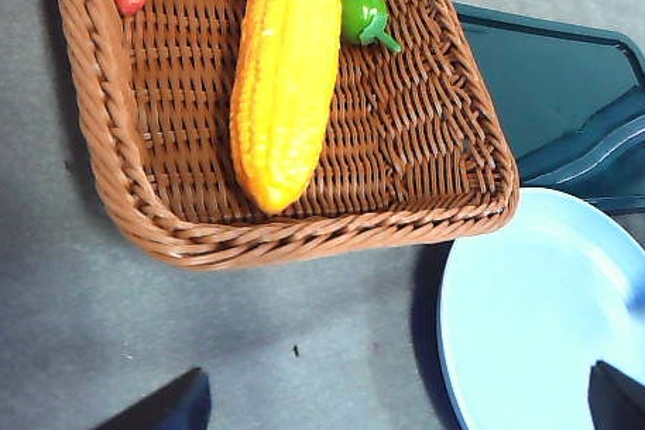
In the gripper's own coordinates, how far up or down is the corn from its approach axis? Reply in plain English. 34mm up in the tool frame.
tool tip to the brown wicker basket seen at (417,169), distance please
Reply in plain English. Close to 231mm.
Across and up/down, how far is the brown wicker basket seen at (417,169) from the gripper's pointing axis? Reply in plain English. Shift 7mm right and 21mm down.
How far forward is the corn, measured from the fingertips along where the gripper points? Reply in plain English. 184mm or so.
